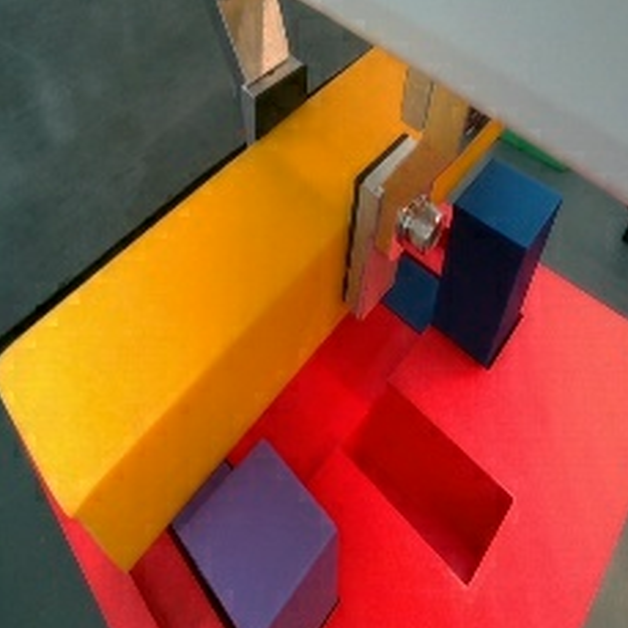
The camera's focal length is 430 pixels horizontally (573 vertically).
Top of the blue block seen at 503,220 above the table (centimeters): 11.0
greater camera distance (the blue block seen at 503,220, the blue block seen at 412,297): blue block seen at 412,297
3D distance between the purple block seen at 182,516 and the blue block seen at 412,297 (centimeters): 15.8
